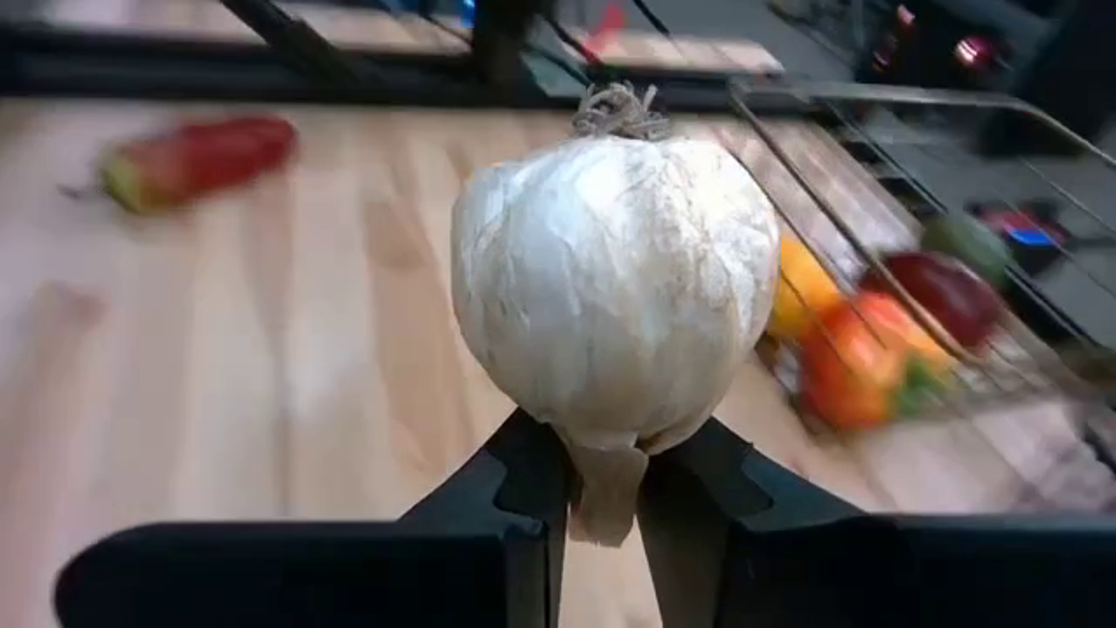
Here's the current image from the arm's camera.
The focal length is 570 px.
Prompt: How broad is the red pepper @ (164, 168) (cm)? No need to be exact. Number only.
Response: 4

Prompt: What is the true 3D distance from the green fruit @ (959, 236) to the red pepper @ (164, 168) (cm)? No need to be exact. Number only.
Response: 55

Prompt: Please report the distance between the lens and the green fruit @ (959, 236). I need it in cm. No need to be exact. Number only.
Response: 43

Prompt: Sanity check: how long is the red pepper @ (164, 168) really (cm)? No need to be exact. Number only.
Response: 12

